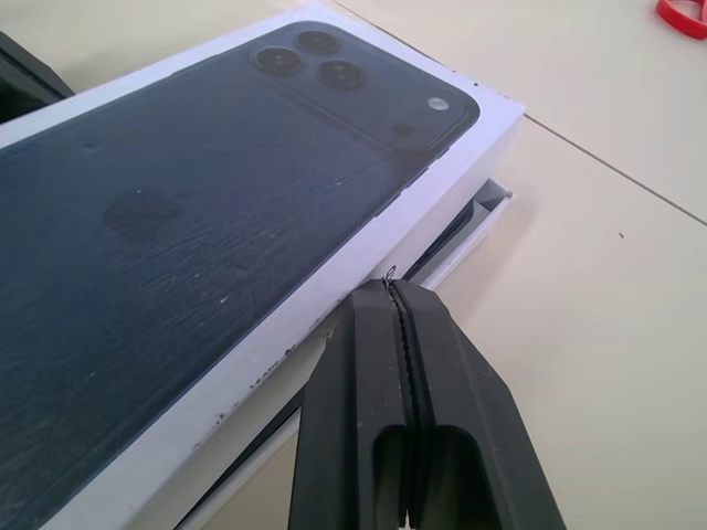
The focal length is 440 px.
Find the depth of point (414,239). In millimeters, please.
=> 111 millimeters.
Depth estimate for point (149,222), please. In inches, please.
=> 3.9 inches.
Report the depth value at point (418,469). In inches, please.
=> 2.4 inches.
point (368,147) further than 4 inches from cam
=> Yep.
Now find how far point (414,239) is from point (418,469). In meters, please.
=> 0.061 meters.
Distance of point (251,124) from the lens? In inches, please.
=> 4.8 inches.
